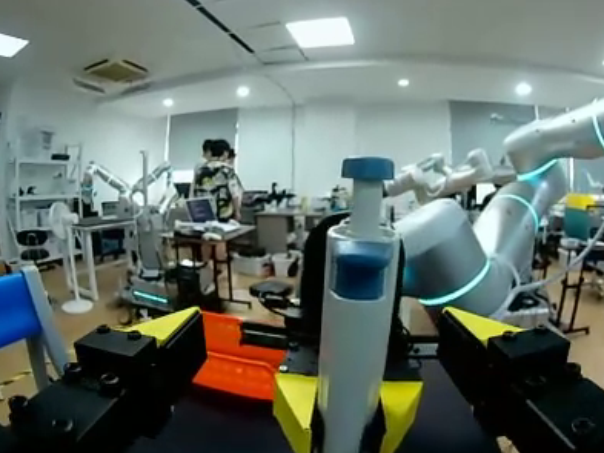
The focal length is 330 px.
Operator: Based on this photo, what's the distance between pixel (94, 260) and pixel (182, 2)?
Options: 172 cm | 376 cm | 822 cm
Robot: 376 cm
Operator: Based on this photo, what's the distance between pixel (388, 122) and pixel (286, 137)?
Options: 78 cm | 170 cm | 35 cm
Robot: 170 cm
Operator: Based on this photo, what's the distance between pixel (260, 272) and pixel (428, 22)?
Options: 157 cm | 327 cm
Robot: 327 cm
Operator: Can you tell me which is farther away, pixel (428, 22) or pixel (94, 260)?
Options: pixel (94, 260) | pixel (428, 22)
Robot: pixel (94, 260)
